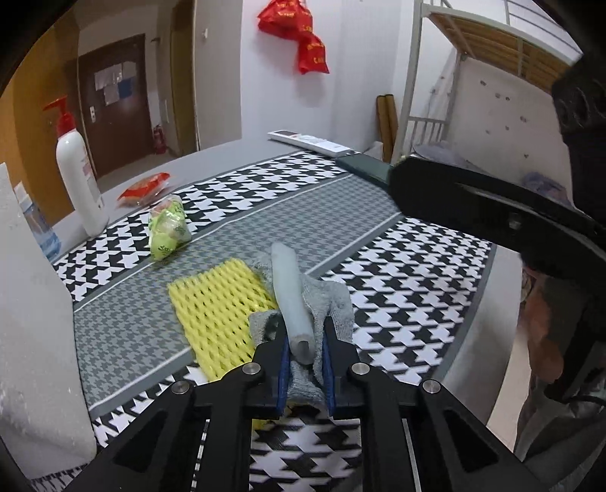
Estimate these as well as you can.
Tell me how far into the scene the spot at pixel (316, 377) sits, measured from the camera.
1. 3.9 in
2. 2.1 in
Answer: 1
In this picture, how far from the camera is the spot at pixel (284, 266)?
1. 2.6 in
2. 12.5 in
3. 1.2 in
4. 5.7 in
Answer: 4
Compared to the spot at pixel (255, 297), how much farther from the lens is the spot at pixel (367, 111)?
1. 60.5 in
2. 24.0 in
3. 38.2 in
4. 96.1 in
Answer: 1
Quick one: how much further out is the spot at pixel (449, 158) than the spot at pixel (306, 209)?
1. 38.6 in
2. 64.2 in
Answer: 1
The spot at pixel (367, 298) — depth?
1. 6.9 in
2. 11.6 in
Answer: 1
